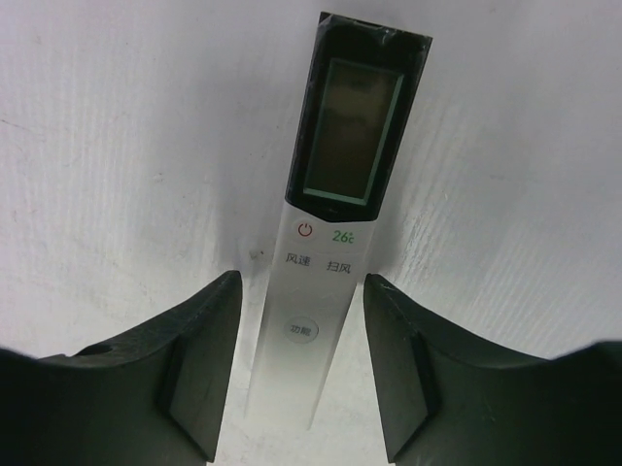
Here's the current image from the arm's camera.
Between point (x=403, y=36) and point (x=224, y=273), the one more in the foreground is point (x=403, y=36).
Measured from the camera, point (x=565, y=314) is 15.9 cm away.
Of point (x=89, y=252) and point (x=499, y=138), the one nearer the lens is point (x=499, y=138).
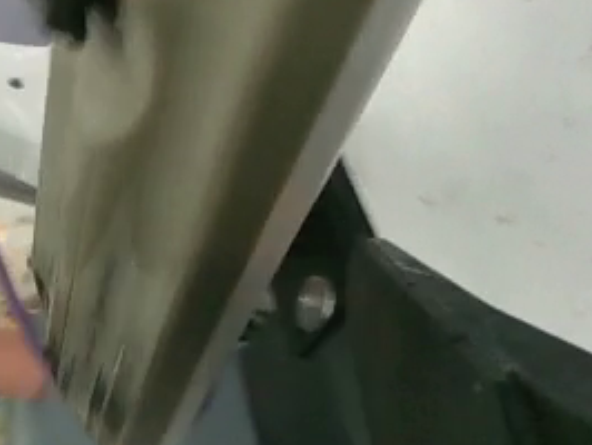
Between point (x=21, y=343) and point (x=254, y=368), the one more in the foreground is point (x=254, y=368).
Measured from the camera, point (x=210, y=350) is 11.8 cm away.
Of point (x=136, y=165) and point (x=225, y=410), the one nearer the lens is point (x=136, y=165).
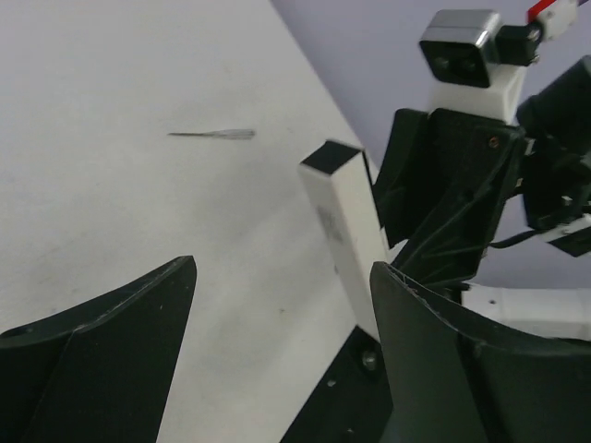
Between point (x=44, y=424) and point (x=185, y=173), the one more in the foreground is point (x=44, y=424).
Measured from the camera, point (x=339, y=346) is 53.2 cm away.
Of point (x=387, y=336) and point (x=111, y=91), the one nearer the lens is point (x=387, y=336).
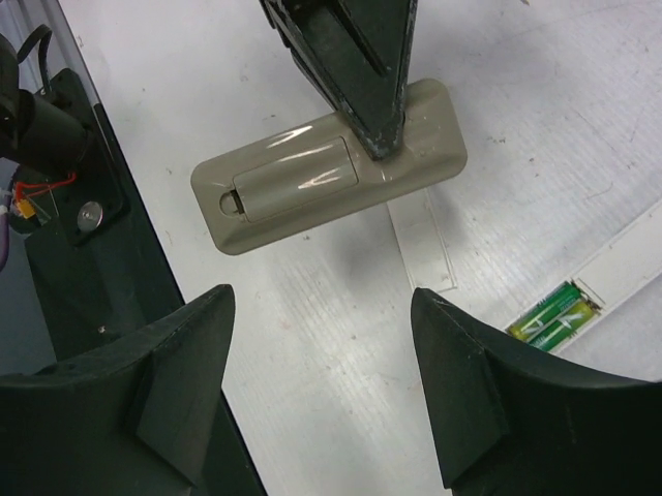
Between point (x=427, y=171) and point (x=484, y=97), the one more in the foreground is point (x=427, y=171).
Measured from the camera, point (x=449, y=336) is 10.6 cm away.
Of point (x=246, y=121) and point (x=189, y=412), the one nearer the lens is point (x=189, y=412).
